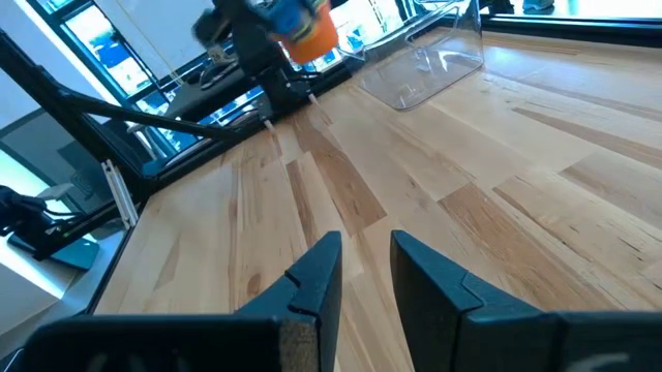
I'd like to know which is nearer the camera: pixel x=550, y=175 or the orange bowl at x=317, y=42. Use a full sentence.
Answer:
Between pixel x=550, y=175 and the orange bowl at x=317, y=42, the one closer to the camera is pixel x=550, y=175.
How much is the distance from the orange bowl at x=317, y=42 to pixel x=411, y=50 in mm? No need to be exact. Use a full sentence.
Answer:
The estimated distance from pixel x=411, y=50 to the orange bowl at x=317, y=42 is 137 mm.
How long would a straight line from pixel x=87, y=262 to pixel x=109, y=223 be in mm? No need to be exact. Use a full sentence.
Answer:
Measured in 3D, the distance from pixel x=87, y=262 to pixel x=109, y=223 is 2763 mm.
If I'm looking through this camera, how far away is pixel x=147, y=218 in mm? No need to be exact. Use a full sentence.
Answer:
From where the picture was taken, pixel x=147, y=218 is about 637 mm away.
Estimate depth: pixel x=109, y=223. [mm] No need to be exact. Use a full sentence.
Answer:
Relative to the camera, pixel x=109, y=223 sits at a depth of 758 mm.
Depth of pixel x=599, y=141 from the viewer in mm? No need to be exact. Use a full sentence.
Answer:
From the look of it, pixel x=599, y=141 is 280 mm from the camera.
